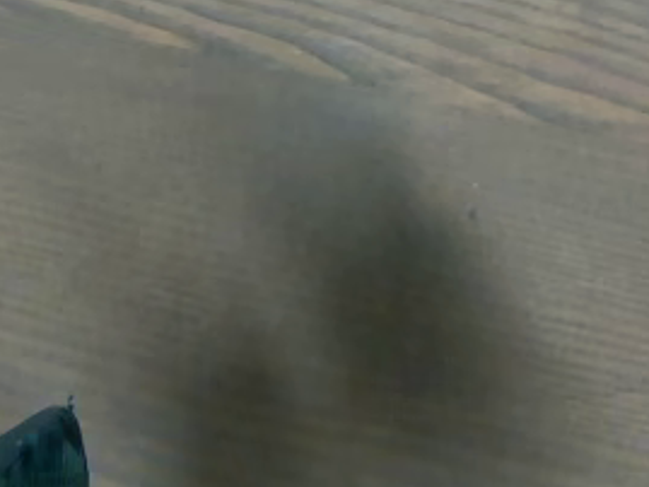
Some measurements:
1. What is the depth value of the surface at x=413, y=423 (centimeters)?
Maybe 24.3 centimeters.
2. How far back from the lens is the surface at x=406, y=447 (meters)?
The depth is 0.240 meters.
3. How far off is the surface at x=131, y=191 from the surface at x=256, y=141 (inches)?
1.9 inches or so.
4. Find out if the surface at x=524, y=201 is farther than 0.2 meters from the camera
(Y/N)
Y
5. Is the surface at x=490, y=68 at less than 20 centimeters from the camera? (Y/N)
N
